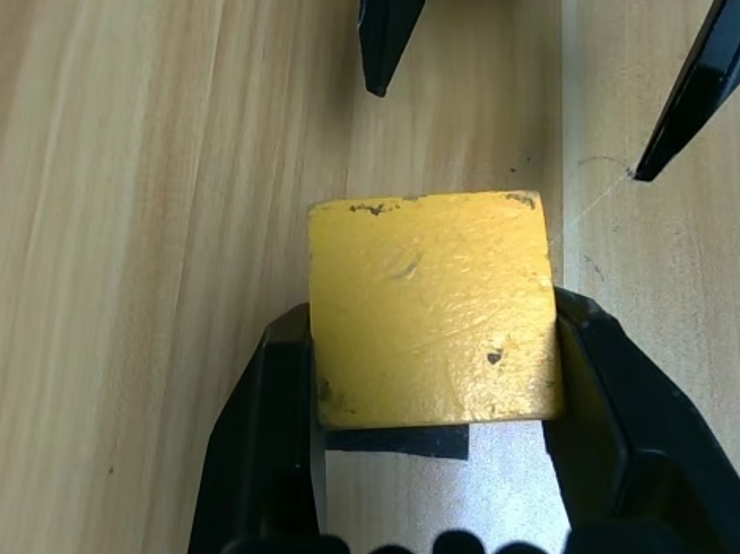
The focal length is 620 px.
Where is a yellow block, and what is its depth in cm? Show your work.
Position in the image: (433, 299)
Endpoints: (312, 317), (553, 303)
Apparent size = √((553 − 312)² + (317 − 303)²) = 241 px
Physical size ≈ 4.3 cm
Distance from the camera = focal length × physical size / apparent size = 620 × 4.3 / 241 = 11.1 cm
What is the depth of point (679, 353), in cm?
21.3
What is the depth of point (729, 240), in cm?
22.2
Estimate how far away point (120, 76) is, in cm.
25.0
